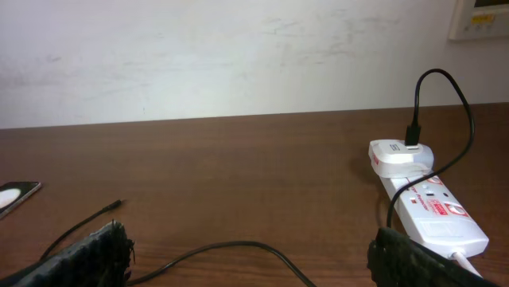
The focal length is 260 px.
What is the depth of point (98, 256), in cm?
7.7
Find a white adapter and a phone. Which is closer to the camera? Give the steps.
White adapter: at (400, 160), depth ~ 32.8 cm
Phone: at (17, 191), depth ~ 43.3 cm
Comparison: 32.8 < 43.3
Answer: white adapter
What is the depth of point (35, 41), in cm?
59.7
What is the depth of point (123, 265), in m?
0.09
